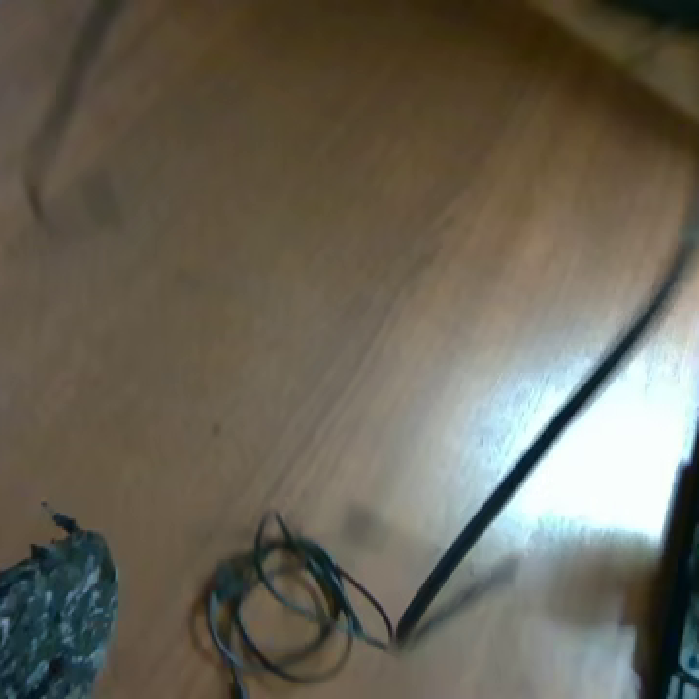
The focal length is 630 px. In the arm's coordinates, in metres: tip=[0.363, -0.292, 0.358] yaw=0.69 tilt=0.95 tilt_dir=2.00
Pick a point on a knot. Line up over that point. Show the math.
Knot: at (284, 602)
Going straight down, the gripper lands at: (238, 634)
Gap right in the image ≈ 0.028 m
Gap up in the image ≈ 0.021 m
Image right, in the arm's axes = (cos(yaw), sin(yaw)) = (cos(0.69), sin(0.69)) = (0.771, 0.637)
Image up, in the arm's axes = (-sin(yaw), cos(yaw)) = (-0.637, 0.771)
Move = gap right · image right + gap up · image up = 0.028 · (0.771, 0.637) + 0.021 · (-0.637, 0.771) = (0.008, 0.034) m
Target = tip + move = (0.363, -0.292) + (0.008, 0.034) = (0.371, -0.258) m
Distance to move = √(0.008² + 0.034²) = 0.035 m
Lined up before the move (within 0.02 m)? 0.035 ≥ 0.02, so no
